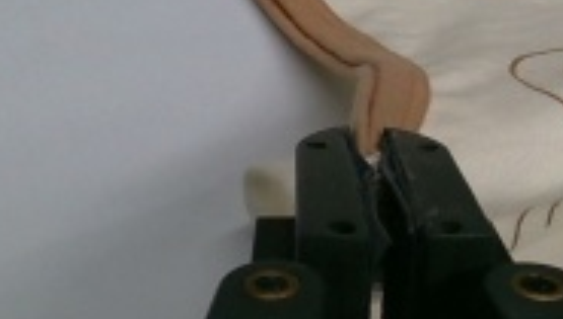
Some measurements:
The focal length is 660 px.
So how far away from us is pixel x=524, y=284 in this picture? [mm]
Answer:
75 mm
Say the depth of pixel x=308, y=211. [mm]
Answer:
87 mm
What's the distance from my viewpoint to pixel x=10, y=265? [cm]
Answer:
14.2 cm
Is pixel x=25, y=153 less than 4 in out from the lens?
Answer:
No
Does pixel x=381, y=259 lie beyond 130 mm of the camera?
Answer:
No
